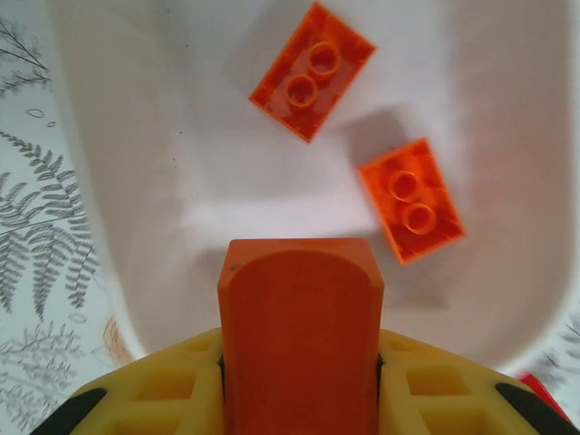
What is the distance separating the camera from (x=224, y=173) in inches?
6.93

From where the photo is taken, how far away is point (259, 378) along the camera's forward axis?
0.07 metres

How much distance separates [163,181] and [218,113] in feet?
0.14

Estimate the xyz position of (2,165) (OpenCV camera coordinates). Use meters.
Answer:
(-0.150, -0.027, 0.180)

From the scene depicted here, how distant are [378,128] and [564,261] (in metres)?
0.12

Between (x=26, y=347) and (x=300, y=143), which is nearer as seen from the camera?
(x=300, y=143)

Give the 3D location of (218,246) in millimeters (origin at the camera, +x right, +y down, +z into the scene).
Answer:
(-38, 14, 182)

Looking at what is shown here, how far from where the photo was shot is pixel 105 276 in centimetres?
18.8

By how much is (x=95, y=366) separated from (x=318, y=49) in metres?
0.20

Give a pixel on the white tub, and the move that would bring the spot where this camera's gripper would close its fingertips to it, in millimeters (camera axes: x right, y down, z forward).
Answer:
(118, 227), offset (-93, -30, 90)

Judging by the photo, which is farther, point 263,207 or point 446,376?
point 263,207

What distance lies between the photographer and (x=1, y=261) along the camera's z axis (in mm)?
188

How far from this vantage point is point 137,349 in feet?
0.64

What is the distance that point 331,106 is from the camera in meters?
0.15

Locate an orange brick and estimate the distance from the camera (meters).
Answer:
[299, 317], 0.072 meters

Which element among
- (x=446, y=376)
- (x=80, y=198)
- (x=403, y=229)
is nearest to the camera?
(x=446, y=376)

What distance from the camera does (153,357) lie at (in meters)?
0.07

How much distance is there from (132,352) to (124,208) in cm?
8.1

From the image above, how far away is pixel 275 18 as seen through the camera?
0.16m
